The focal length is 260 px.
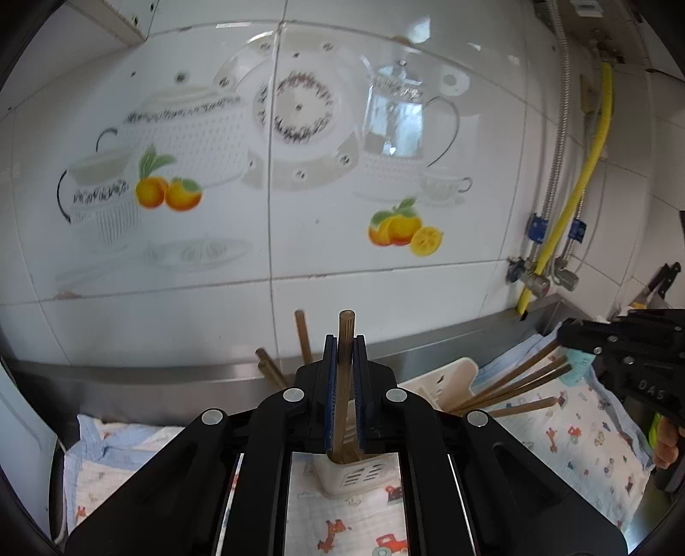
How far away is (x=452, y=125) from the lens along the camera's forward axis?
0.24 meters

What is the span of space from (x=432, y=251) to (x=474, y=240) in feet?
0.24

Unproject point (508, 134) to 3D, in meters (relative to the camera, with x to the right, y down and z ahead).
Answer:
(0.216, -0.189, 0.263)

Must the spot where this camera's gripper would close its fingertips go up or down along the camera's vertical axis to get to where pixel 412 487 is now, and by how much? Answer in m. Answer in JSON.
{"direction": "down", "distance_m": 0.018}

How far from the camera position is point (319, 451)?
67 millimetres

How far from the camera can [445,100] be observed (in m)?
0.22

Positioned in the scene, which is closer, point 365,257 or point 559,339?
point 559,339

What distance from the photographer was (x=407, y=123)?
223 mm

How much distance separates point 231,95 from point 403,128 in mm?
162

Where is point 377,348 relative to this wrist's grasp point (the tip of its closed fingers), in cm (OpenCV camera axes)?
(4.3, 6.1, 21.0)

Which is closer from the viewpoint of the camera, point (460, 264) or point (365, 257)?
point (365, 257)

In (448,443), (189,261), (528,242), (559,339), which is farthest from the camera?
(528,242)

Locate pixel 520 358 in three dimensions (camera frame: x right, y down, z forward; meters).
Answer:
(0.381, 0.178, 0.462)

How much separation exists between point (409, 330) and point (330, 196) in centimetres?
22.3

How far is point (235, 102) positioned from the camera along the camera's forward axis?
0.17 m

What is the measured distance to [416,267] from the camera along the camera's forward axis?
1.025 ft

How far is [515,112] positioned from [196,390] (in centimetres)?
54.4

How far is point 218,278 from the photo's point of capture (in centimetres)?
23.6

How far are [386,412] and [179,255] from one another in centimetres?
22.5

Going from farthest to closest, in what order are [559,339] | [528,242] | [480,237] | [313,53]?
[528,242] > [480,237] > [313,53] > [559,339]

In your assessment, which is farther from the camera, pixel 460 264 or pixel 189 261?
pixel 460 264

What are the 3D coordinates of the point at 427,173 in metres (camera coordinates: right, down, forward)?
(0.087, -0.110, 0.256)

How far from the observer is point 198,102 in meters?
0.16

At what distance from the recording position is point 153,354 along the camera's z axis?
0.25 meters

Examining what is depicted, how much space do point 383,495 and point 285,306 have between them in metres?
0.27

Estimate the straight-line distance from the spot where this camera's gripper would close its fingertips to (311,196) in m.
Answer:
0.15

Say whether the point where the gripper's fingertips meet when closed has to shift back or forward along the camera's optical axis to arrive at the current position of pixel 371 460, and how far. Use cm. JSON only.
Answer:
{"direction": "forward", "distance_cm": 4.9}
